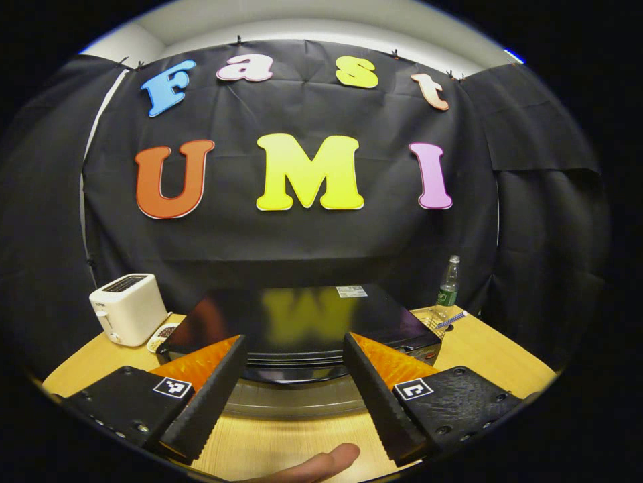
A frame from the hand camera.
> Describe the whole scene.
A fisheye view looks past two black and orange gripper jaws toward a glossy black appliance on a light wooden table, with a white toaster on the left and a bottle on the right. Behind the table hangs black fabric decorated with large colourful letters. Part of a person's hand shows at the bottom edge.
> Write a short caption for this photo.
Gripper facing a black appliance beneath colourful letters
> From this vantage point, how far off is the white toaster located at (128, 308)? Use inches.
Approximately 11.5 inches
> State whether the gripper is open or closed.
The gripper is open, with a wide gap between its two jaws.
